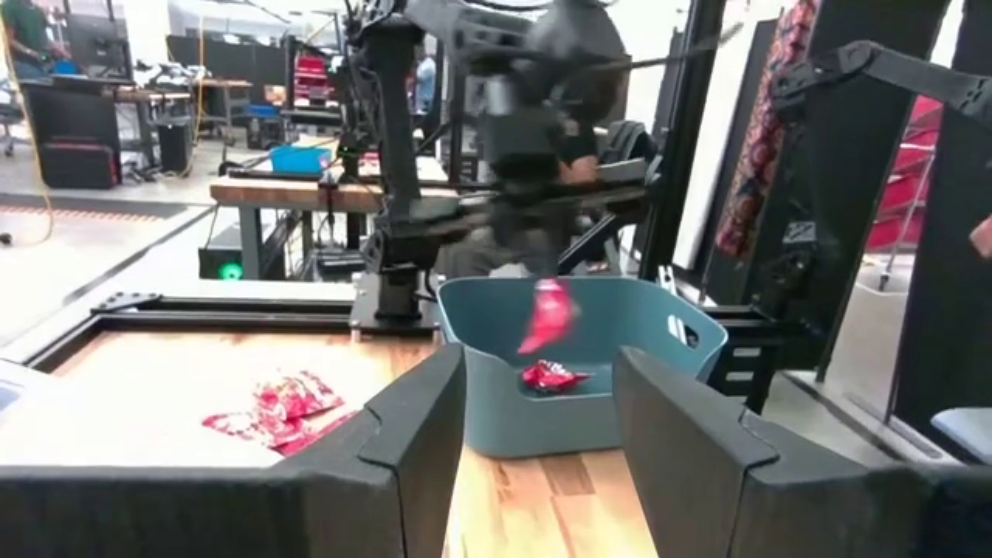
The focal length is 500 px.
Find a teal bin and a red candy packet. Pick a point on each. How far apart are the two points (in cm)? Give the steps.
Teal bin: pixel (521, 423), depth ≈ 44.2 cm
Red candy packet: pixel (546, 377), depth ≈ 56.4 cm
Offset in the image plane ≈ 3.8 cm
Depth offset = 56.4 - 44.2 = 12.2 cm
Straight-line distance = sqrt(offset in the image plane^2 + depth offset^2) = sqrt(3.8^2 + 12.2^2) = 12.8 cm
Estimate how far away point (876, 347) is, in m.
2.97
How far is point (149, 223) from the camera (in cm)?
385.4
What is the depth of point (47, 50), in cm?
426.3
